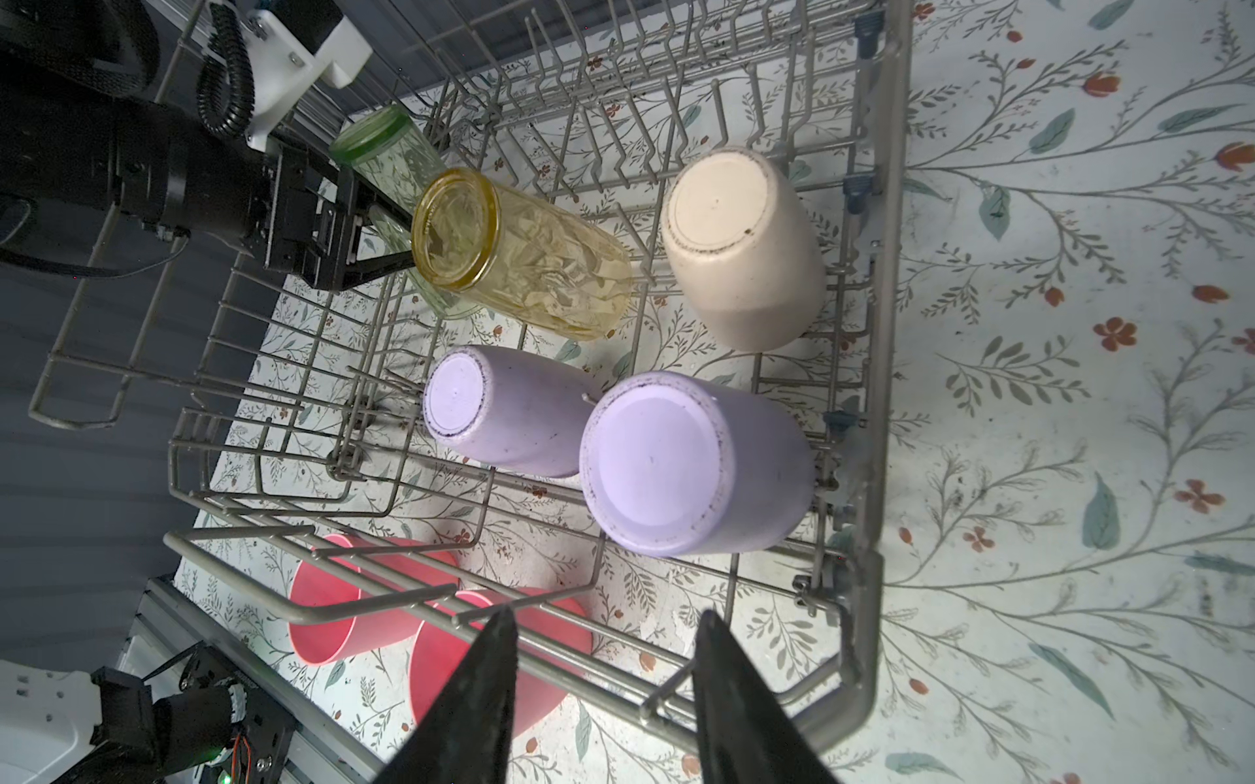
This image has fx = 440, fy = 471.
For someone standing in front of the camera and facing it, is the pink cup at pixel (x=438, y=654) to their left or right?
right
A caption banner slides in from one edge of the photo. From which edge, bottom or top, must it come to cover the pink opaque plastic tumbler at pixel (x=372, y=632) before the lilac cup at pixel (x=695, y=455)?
bottom
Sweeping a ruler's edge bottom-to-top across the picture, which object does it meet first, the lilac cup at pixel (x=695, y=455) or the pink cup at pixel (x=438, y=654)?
the pink cup
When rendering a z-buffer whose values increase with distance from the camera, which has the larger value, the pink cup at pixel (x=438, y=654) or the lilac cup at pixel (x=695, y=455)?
the pink cup
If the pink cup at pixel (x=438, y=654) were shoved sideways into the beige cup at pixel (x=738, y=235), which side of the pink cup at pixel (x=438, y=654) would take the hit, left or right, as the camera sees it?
right
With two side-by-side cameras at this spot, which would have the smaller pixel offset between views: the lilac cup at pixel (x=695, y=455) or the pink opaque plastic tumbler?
the pink opaque plastic tumbler
